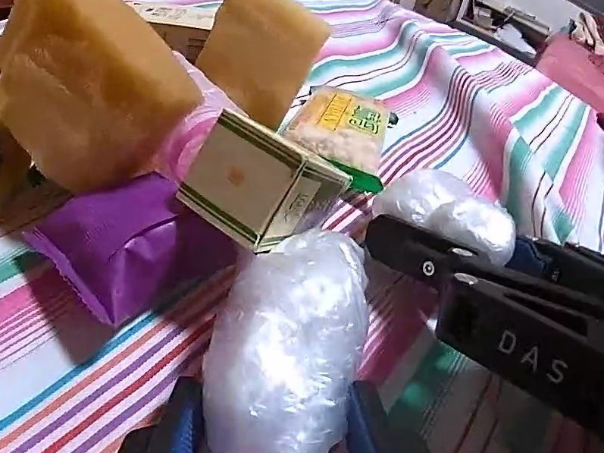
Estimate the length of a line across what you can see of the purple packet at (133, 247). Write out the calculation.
Real size ~ 3.8 cm
Endpoints: (102, 190), (160, 296)
Apparent size = sqrt((160 - 102)**2 + (296 - 190)**2) = 121 px
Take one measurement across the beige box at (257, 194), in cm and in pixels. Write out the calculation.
Real size ~ 3.1 cm
Endpoints: (232, 238), (289, 142)
Apparent size = sqrt((289 - 232)**2 + (238 - 142)**2) = 112 px
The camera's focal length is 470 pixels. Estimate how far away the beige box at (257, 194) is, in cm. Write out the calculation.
Depth = focal length * real size / apparent size = 470 * 3.1 / 112 = 13.0 cm
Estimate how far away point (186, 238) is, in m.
0.14
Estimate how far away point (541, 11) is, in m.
2.09
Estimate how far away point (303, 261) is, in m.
0.12
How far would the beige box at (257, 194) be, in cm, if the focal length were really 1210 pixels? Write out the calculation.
Depth = focal length * real size / apparent size = 1210 * 3.1 / 112 = 33.5 cm
